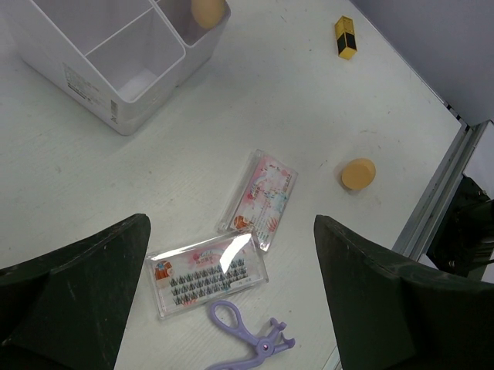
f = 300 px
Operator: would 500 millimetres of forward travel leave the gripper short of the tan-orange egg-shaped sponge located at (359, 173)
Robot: No.
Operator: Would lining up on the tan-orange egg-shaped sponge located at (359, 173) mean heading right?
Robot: Yes.
